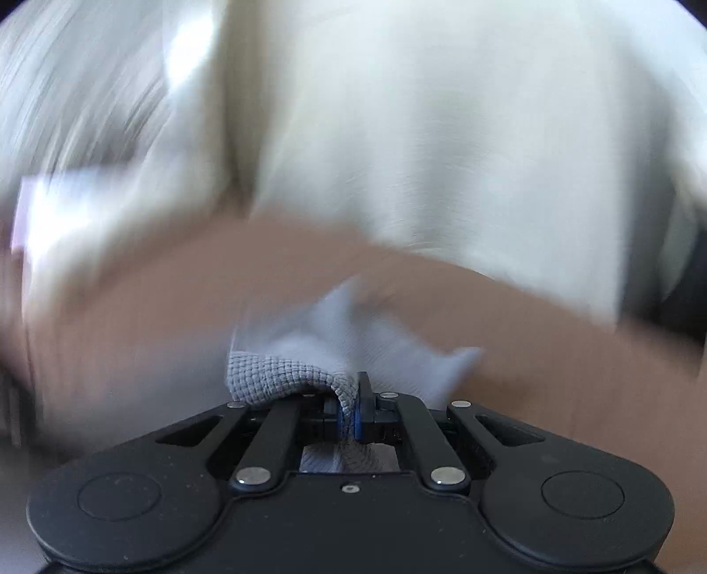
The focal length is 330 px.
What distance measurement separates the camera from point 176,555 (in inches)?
1.51

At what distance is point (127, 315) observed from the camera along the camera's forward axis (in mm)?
330

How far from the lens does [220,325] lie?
12.92 inches

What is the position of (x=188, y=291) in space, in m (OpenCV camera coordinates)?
(-0.190, -0.023, 0.374)

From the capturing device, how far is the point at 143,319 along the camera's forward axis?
12.86 inches

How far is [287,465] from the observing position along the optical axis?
0.216 feet

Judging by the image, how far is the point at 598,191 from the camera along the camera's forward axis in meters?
0.465

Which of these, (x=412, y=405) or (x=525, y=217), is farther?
(x=525, y=217)

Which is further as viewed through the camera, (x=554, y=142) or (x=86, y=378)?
(x=554, y=142)

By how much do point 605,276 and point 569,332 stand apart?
355 mm

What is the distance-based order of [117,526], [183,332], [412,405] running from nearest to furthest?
[117,526] → [412,405] → [183,332]

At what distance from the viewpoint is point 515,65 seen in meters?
0.429

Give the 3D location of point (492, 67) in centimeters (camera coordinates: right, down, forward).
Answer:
(26.4, -43.8, 44.6)

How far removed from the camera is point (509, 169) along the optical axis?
52.1 centimetres

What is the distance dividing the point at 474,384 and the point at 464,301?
0.129 meters

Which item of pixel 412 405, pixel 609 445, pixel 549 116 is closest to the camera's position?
pixel 412 405

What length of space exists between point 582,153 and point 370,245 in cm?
43.6

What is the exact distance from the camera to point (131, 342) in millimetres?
296

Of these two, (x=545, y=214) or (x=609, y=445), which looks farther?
(x=545, y=214)

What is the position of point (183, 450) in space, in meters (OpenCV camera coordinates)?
(-0.037, 0.032, 0.065)

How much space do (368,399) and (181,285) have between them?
1.151 ft
